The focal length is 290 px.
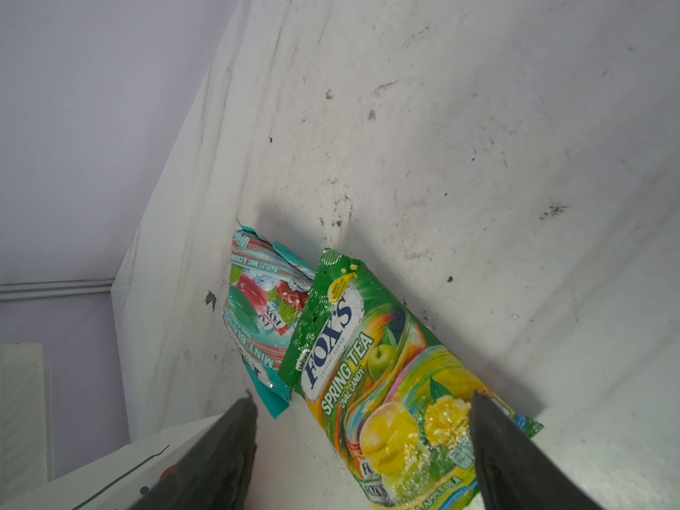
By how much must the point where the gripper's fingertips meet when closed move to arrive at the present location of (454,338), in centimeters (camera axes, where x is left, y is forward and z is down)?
(-7.0, 8.9, 0.3)

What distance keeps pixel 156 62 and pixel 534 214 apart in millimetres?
510

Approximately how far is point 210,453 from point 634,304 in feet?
0.59

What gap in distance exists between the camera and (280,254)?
0.26 m

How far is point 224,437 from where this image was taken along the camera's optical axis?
0.258 ft

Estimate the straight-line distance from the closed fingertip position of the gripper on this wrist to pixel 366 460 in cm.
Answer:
12.8

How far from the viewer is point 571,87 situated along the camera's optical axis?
0.14m

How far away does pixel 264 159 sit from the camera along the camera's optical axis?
328 mm

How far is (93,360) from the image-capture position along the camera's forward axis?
75.1 cm

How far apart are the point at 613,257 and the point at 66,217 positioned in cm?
82.5

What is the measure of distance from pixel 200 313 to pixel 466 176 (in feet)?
1.35

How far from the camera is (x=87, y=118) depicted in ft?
1.49

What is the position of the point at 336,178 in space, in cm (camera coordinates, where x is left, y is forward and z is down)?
(0.2, 25.4, -6.4)

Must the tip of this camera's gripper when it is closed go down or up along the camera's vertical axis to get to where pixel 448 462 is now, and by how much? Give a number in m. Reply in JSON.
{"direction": "down", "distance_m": 0.061}

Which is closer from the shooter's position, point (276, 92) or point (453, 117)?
point (453, 117)

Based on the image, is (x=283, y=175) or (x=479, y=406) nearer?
(x=479, y=406)

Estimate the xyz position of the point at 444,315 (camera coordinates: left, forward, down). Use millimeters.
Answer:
(-71, 189, 38)

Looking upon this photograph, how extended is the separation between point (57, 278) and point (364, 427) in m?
0.91

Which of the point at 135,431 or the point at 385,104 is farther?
the point at 135,431

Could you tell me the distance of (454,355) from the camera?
172 millimetres

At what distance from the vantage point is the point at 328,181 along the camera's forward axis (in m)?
0.26

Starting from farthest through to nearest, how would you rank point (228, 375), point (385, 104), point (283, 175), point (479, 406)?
point (228, 375), point (283, 175), point (385, 104), point (479, 406)

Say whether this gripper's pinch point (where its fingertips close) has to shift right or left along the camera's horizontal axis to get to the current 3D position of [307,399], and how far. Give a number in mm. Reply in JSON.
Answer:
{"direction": "left", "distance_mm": 31}

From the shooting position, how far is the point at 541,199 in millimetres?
150

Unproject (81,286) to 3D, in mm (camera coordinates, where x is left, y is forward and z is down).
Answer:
(676, 803, 76)

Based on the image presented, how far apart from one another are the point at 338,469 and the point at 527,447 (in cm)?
23.6

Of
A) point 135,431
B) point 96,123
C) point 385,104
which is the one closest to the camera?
point 385,104
